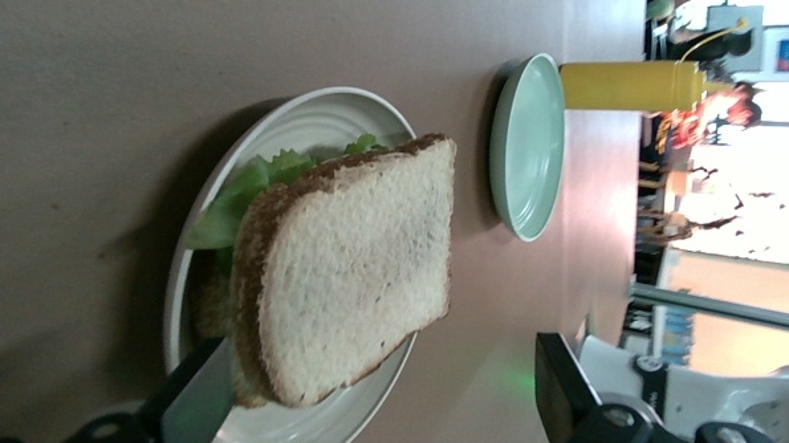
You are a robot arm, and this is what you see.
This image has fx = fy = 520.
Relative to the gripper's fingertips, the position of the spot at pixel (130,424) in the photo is lower.
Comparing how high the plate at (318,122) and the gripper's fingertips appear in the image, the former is higher.
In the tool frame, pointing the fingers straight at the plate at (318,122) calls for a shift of 4 cm to the left and 7 cm up.
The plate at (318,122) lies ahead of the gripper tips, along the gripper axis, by 12 cm.
